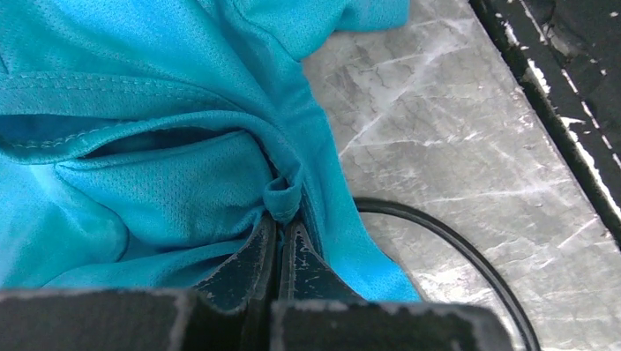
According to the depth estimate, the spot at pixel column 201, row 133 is 13.7 centimetres from the camera.
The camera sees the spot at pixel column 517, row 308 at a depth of 15.6 centimetres.
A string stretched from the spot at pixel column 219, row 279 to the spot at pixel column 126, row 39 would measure 8.8 centimetres.
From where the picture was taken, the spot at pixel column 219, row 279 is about 8.5 centimetres away.
